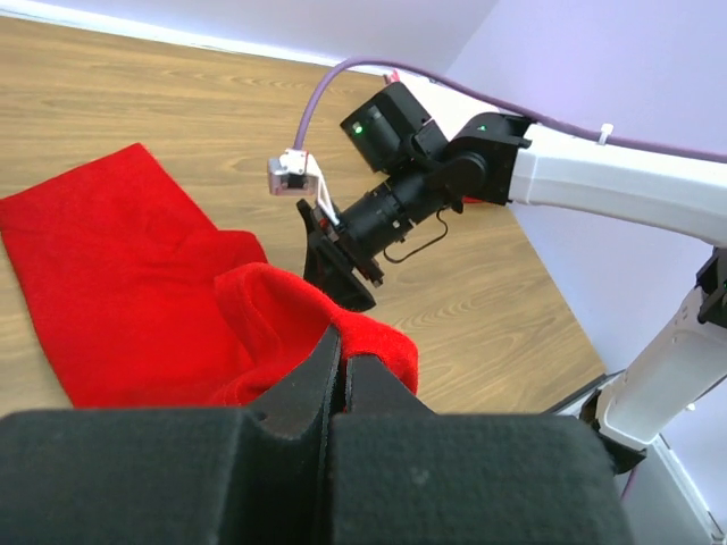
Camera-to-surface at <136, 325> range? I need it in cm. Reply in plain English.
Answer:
About 43.8 centimeters.
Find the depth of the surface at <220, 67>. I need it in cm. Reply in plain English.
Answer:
The camera is 68.6 centimeters from the surface at <220, 67>.
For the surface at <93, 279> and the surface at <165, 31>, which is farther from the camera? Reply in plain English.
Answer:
Farther: the surface at <165, 31>
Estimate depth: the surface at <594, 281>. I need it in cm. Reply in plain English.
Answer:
Estimated at 81.7 centimeters.
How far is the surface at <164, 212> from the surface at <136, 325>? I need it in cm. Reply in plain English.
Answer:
They're about 14.2 centimeters apart.
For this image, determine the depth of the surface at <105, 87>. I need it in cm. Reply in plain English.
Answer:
Around 56.1 centimeters.
